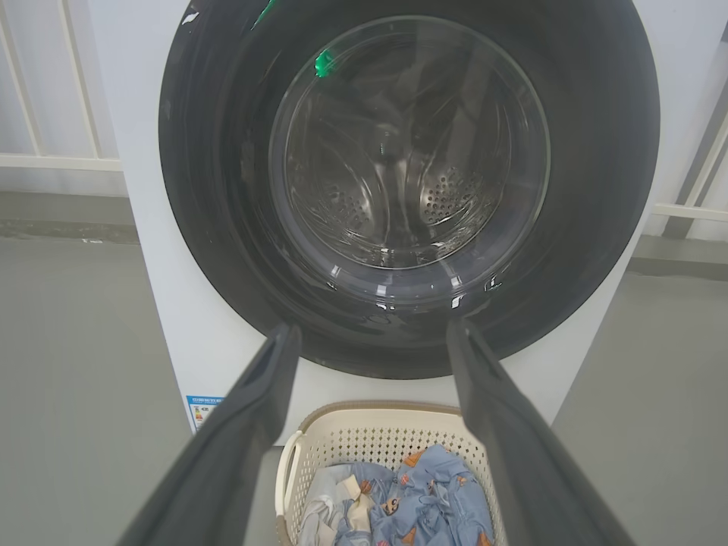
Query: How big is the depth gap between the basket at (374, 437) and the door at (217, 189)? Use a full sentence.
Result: The extra depth of the basket at (374, 437) over the door at (217, 189) is 190 millimeters.
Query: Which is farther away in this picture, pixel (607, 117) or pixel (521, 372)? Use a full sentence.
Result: Comparing pixel (607, 117) with pixel (521, 372), the object at greater depth is pixel (521, 372).
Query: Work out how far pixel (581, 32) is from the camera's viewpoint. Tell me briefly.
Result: The camera depth at pixel (581, 32) is 288 millimeters.
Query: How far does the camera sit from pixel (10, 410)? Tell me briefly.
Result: Looking through the camera, pixel (10, 410) is about 662 millimeters away.
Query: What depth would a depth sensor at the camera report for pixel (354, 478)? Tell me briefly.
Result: The z-distance from the camera to pixel (354, 478) is 543 millimeters.
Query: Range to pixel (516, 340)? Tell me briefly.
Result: The camera depth at pixel (516, 340) is 446 millimeters.
